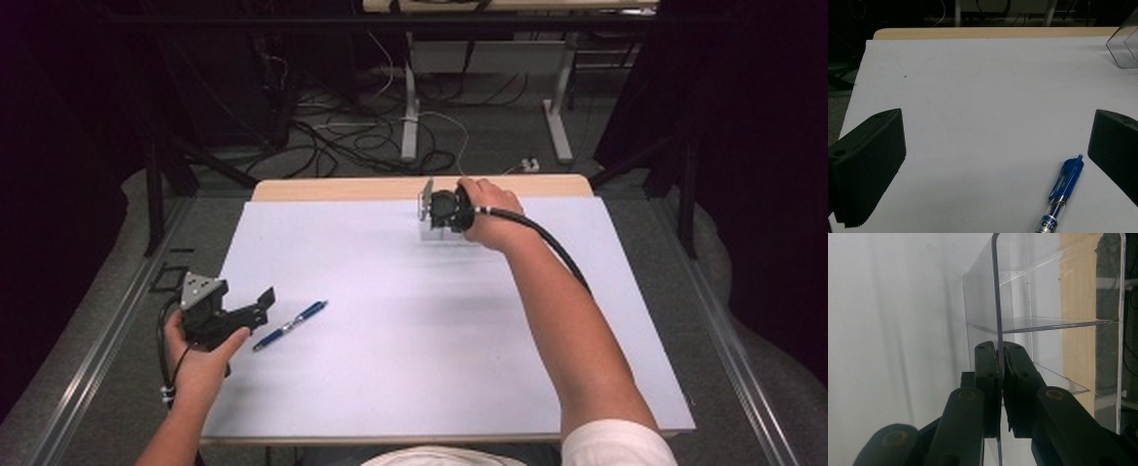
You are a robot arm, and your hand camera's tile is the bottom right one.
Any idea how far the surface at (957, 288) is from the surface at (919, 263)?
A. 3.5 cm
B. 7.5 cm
A
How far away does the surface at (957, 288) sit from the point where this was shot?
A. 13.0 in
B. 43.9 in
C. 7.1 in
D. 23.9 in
C
